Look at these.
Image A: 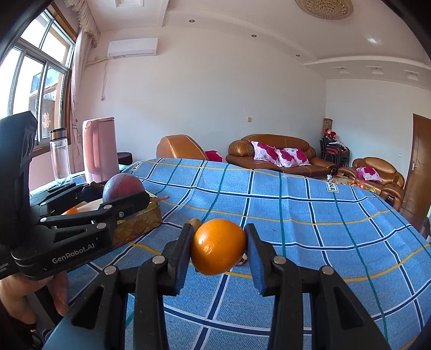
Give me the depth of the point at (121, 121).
81.4in

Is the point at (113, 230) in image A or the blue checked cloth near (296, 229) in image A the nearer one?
the point at (113, 230) in image A

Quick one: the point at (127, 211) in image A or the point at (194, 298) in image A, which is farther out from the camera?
the point at (194, 298) in image A

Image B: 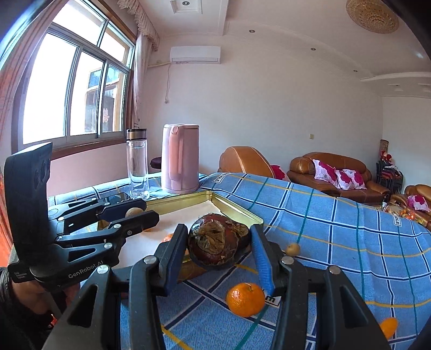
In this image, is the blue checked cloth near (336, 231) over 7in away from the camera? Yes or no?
yes

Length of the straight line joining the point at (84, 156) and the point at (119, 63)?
50.0in

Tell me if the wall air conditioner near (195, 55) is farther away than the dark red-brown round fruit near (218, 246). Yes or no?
yes

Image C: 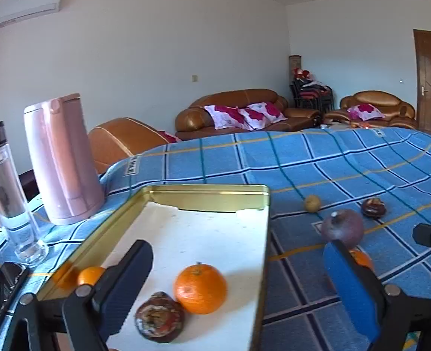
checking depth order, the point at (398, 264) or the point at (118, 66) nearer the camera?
the point at (398, 264)

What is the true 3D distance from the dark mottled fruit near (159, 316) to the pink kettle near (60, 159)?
10.6in

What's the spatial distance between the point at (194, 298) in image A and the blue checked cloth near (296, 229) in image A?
8.9in

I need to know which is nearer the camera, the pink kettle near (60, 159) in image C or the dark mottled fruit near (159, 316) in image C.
the dark mottled fruit

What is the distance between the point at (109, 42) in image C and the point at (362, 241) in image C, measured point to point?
106.9in

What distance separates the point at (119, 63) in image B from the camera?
53.1in

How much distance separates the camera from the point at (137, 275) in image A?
2.4in

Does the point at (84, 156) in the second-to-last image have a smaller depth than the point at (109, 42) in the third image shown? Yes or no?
yes

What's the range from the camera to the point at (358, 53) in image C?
123.9in

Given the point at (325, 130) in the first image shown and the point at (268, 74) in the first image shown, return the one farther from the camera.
the point at (325, 130) in the first image shown

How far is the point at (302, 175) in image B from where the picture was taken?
90.3in

